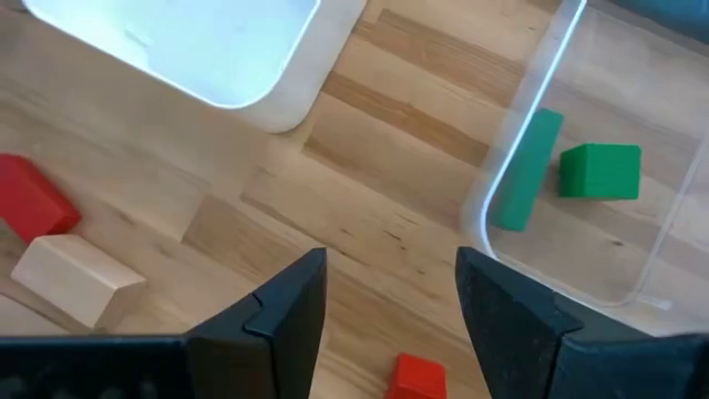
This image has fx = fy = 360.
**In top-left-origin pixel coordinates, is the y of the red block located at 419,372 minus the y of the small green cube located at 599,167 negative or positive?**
positive

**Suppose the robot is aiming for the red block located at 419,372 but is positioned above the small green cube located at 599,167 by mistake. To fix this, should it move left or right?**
left

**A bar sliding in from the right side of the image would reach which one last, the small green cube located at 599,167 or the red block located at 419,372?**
the red block

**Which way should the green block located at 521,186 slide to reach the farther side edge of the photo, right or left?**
left

